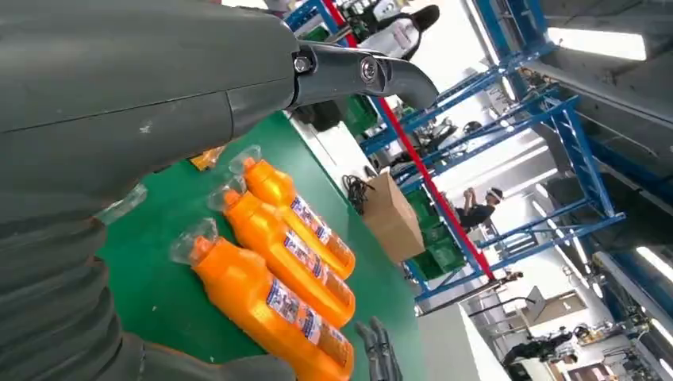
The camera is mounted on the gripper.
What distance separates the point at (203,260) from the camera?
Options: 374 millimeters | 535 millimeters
374 millimeters
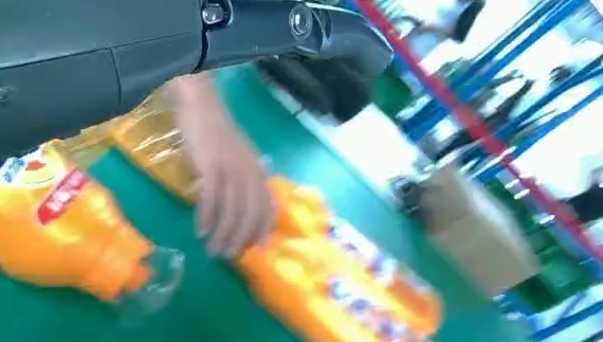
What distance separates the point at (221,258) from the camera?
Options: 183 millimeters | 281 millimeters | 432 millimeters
432 millimeters
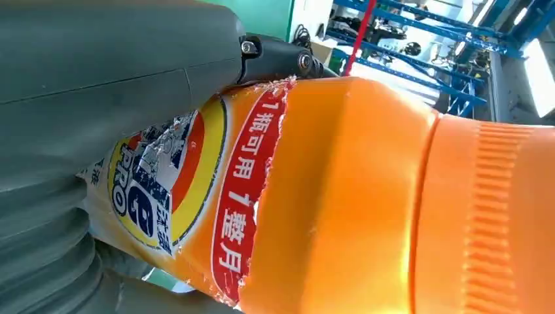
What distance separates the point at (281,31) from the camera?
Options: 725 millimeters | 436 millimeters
725 millimeters
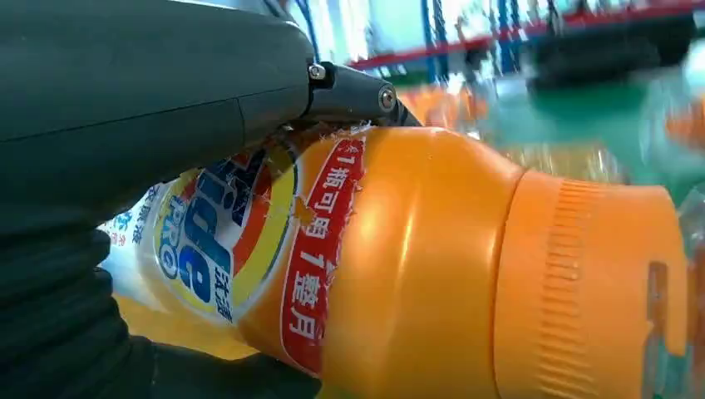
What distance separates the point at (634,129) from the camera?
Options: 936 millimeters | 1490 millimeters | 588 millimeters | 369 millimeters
369 millimeters
